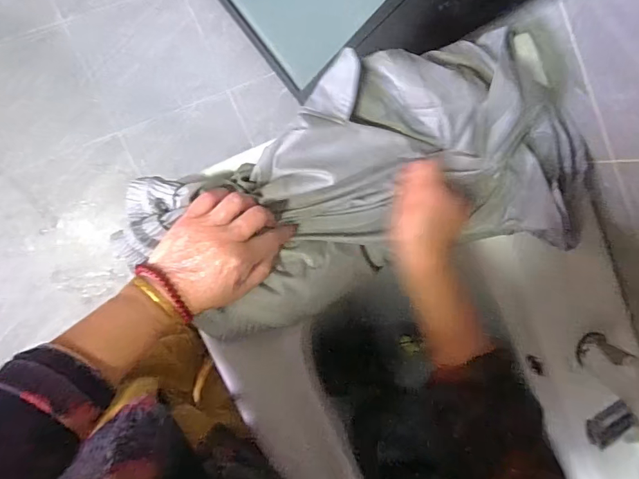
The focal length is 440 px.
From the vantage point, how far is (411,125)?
16.36 inches

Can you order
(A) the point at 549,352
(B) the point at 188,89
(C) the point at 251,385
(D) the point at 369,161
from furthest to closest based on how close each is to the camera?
(B) the point at 188,89 > (A) the point at 549,352 > (C) the point at 251,385 > (D) the point at 369,161

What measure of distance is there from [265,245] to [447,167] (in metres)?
0.200

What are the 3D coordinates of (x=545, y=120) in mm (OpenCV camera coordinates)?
(261, -138, 478)

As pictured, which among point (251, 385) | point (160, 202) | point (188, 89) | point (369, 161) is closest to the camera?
point (160, 202)

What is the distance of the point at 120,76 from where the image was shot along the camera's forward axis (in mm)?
1137

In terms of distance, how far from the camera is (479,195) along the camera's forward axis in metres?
0.493

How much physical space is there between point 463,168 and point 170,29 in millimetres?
1008

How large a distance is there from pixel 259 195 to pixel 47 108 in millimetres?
984

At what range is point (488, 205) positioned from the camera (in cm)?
49.1

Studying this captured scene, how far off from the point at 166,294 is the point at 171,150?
0.917 metres

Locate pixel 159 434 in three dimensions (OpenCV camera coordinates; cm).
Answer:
(-16.4, 19.8, 49.7)

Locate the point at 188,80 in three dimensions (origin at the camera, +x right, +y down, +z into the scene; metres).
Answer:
(-0.346, -0.430, 1.163)

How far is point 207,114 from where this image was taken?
1185 mm

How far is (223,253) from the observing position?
0.374 meters

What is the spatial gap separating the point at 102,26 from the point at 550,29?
3.624 feet

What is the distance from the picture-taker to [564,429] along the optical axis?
0.607 metres

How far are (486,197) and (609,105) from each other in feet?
0.514

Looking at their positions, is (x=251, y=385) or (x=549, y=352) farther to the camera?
(x=549, y=352)

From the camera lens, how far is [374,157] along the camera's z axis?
42.6 centimetres

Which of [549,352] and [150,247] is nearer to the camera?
[150,247]

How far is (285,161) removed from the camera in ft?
1.343

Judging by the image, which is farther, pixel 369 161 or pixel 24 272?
pixel 24 272
